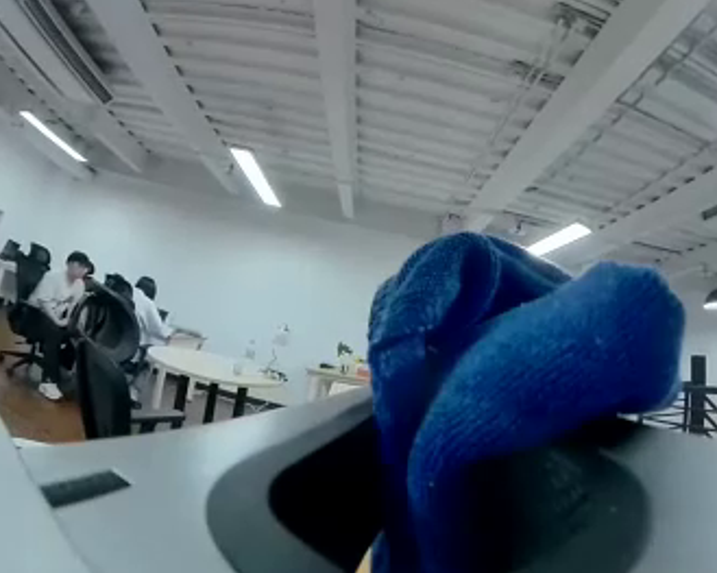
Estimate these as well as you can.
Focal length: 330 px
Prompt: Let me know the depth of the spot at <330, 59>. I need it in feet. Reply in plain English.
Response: Along the camera's viewing axis, the spot at <330, 59> is 5.7 ft out.

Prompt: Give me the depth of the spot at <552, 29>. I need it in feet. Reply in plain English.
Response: By my estimate, the spot at <552, 29> is 4.1 ft from the camera.

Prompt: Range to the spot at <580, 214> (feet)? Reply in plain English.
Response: The depth of the spot at <580, 214> is 9.9 ft.

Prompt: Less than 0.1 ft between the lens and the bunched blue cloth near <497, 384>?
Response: No.

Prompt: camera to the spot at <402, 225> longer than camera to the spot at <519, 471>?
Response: Yes.

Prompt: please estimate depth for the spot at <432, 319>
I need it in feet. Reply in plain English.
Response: The scene depth at the spot at <432, 319> is 0.3 ft.

